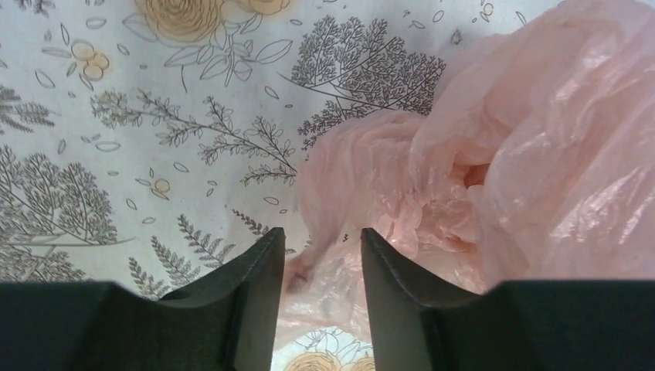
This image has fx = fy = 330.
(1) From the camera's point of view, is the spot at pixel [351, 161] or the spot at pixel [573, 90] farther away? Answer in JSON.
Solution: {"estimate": "spot at pixel [351, 161]"}
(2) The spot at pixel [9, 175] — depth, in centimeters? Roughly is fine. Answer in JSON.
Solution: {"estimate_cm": 16}
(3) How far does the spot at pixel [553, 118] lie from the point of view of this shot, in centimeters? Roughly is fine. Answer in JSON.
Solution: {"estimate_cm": 9}
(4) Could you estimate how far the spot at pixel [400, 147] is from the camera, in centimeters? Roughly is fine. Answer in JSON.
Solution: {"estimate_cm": 15}
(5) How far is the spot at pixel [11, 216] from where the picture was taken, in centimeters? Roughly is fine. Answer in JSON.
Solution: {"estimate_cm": 17}
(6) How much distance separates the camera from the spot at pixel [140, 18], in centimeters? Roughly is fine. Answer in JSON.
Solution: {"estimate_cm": 15}
